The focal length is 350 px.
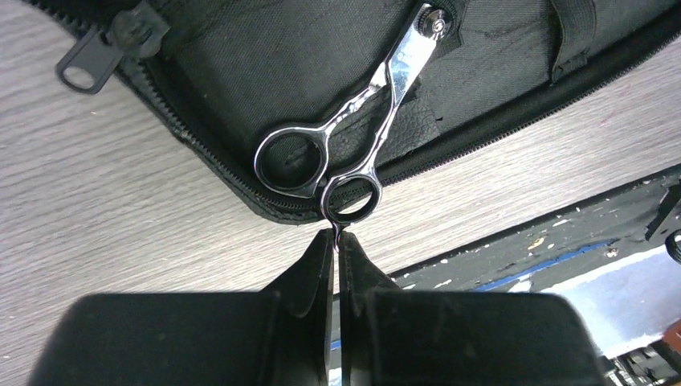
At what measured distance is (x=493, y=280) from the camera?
274 millimetres

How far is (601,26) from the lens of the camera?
136 mm

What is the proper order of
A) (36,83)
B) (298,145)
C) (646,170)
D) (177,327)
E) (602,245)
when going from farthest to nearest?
(602,245) → (646,170) → (298,145) → (36,83) → (177,327)

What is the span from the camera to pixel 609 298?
15.01 inches

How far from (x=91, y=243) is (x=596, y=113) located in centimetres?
24.3

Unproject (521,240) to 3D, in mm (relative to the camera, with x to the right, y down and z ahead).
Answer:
(127, 33, 242)

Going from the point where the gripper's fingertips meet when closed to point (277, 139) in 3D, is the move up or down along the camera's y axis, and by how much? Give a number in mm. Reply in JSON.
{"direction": "up", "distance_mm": 38}

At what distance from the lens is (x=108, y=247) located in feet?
0.476

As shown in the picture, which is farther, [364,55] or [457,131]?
[457,131]

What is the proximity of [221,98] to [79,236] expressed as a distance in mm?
84

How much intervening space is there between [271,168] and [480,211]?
0.131m

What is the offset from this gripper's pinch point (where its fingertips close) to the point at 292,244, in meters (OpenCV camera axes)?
(-0.021, 0.008, 0.028)

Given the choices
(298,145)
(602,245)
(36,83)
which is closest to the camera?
(36,83)

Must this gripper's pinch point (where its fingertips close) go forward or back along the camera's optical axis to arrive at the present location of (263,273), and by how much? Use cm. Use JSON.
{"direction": "forward", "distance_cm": 3.8}

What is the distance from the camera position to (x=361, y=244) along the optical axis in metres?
0.193

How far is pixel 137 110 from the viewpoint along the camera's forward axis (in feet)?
0.364

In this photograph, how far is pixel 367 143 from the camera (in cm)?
13.9

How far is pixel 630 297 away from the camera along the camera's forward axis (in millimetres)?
400

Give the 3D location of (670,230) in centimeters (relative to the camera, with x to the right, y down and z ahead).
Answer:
(27.5, 3.1, 28.7)

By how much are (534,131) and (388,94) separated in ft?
0.298

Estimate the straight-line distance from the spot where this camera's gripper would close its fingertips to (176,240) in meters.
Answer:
0.070

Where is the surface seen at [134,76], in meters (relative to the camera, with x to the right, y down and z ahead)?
(-0.059, -0.033, 0.098)

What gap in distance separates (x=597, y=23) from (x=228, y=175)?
154mm

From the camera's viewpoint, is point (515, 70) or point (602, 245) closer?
point (515, 70)

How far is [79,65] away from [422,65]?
106mm

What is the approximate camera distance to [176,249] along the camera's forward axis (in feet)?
0.514
